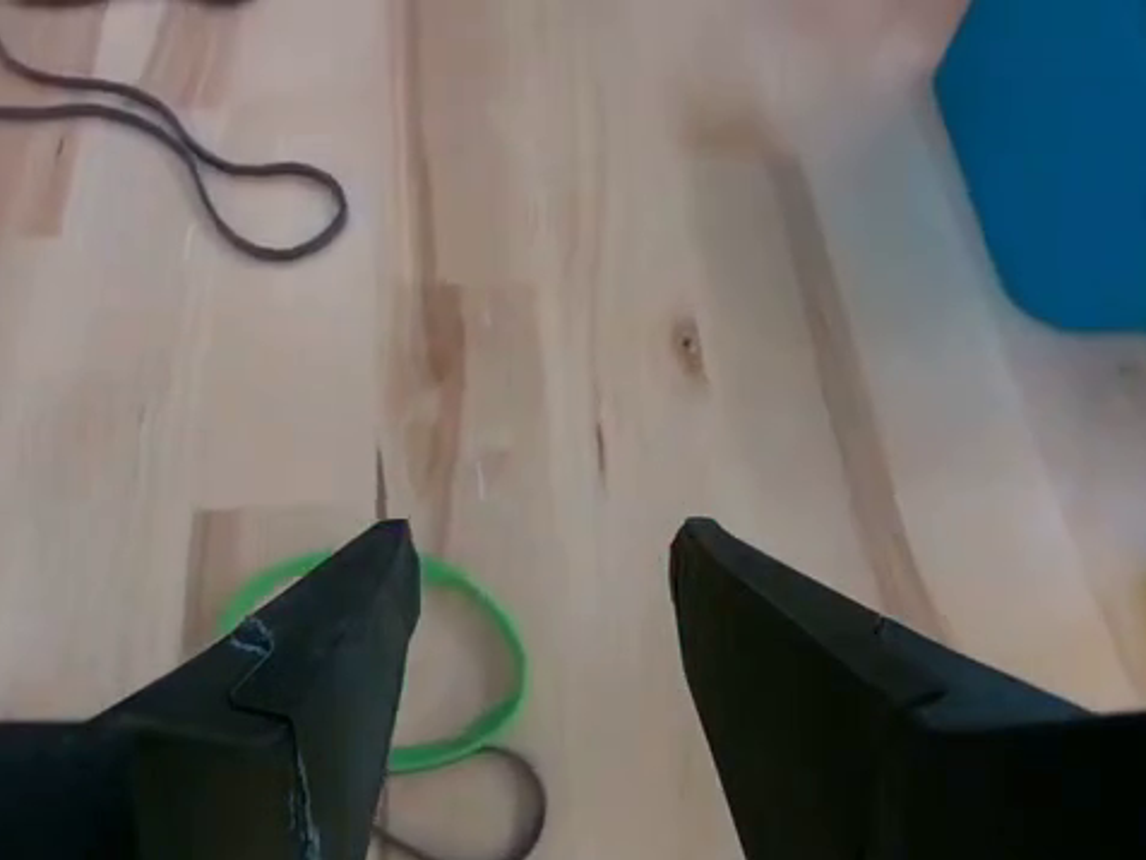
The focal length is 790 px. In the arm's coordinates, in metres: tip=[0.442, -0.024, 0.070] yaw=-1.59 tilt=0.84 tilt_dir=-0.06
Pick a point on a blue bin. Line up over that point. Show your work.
Blue bin: pixel (1096, 87)
Where the gripper would land: (513, 662)
Error right in the picture: about 0.142 m
Error up in the picture: about 0.127 m
Picture right, in the arm's axes = (cos(yaw), sin(yaw)) = (cos(-1.59), sin(-1.59)) = (-0.019, -1.000)
Picture up, in the arm's axes = (-sin(yaw), cos(yaw)) = (1.000, -0.019)
Move = error right * picture right + error up * picture up = 0.142 * (-0.019, -1.000) + 0.127 * (1.000, -0.019) = (0.124, -0.144) m
Target = tip + move = (0.442, -0.024) + (0.124, -0.144) = (0.566, -0.168) m
Distance to move = sqrt(0.124^2 + (-0.144)^2) = 0.190 m
Lined up before moving (within 0.02 m)? 0.190 >= 0.02, so no
